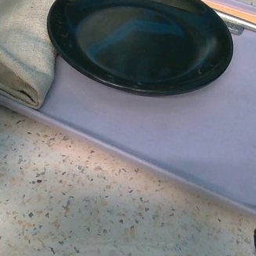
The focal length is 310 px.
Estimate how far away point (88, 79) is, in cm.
23.6
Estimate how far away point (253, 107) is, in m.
0.23
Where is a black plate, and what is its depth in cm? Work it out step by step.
Location: (139, 39)
Edges: (49, 13), (231, 58)
Size in the image = √((231 − 49)² + (58 − 13)²) = 187 px
True size ≈ 14.5 cm
Depth = focal length × true size ÷ size in the image = 310 × 14.5 ÷ 187 = 24.0 cm
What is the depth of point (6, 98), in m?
0.20
